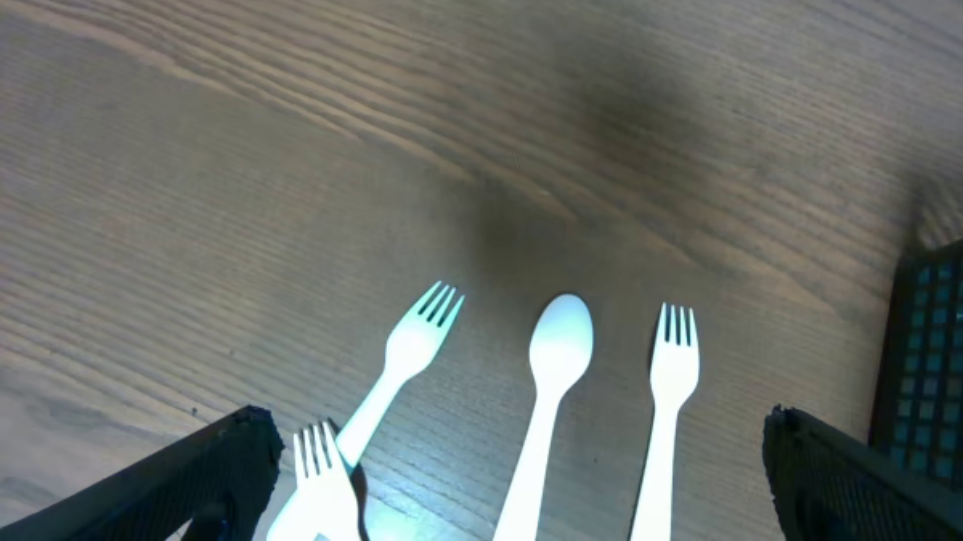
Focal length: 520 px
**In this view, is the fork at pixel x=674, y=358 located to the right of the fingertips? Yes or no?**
yes

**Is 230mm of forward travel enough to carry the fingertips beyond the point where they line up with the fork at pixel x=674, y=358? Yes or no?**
yes

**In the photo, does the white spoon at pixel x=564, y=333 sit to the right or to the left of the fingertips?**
right

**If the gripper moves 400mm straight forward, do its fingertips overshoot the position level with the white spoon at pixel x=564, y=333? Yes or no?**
yes

